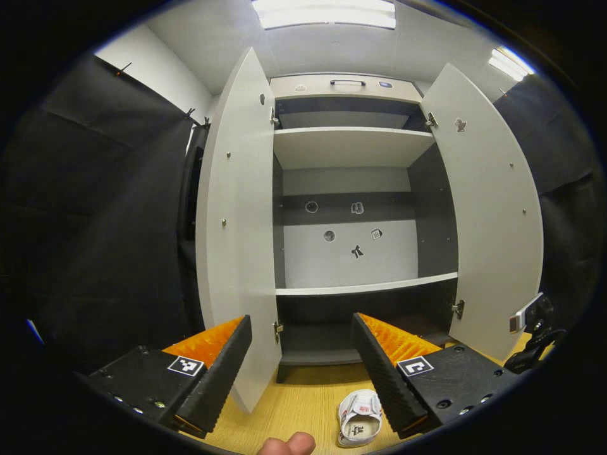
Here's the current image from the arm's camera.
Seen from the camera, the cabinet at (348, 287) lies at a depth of 0.409 meters.
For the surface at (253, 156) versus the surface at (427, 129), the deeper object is the surface at (427, 129).
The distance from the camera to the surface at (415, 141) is 0.489 meters.
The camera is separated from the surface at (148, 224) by 0.689 meters.
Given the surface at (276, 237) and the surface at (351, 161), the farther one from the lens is the surface at (351, 161).
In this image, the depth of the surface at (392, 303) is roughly 0.637 meters.
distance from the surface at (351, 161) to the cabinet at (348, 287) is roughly 0.479 meters
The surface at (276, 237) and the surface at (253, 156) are 0.260 meters apart.
